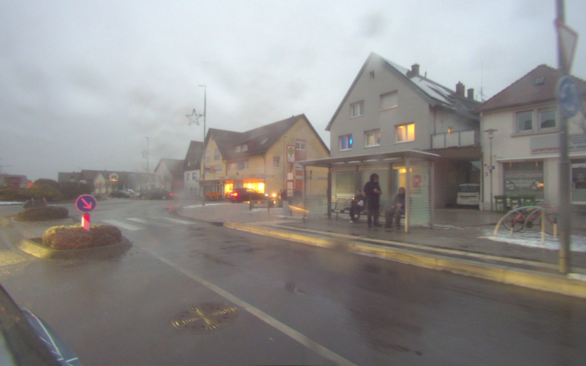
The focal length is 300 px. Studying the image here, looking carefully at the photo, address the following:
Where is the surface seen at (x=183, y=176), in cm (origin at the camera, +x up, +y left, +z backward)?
(140, 2579, -7498)

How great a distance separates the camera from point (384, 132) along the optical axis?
24663mm

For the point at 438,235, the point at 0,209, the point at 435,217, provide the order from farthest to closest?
the point at 0,209
the point at 435,217
the point at 438,235

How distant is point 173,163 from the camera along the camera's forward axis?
78656 millimetres

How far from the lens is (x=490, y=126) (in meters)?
19.4

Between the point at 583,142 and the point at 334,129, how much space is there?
17506 millimetres

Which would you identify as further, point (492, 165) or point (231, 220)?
point (492, 165)

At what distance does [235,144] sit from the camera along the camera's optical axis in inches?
2158

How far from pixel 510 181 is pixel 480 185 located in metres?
2.30

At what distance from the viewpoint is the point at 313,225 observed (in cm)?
1077

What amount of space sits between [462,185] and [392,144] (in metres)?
5.75

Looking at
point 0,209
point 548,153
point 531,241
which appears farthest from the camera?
point 0,209

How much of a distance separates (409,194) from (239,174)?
1554 inches

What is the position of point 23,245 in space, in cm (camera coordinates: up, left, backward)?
(-156, 665, -763)

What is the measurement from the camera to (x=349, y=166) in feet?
40.3

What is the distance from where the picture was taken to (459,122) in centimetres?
2479

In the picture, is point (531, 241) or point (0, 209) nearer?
point (531, 241)

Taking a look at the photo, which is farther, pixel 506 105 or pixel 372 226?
pixel 506 105

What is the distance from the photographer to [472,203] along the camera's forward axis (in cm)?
2106

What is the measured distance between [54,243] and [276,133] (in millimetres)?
39399

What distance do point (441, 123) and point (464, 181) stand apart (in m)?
5.91

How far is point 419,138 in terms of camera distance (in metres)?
22.2

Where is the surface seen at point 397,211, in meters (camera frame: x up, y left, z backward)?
(-0.93, -3.52, -9.81)
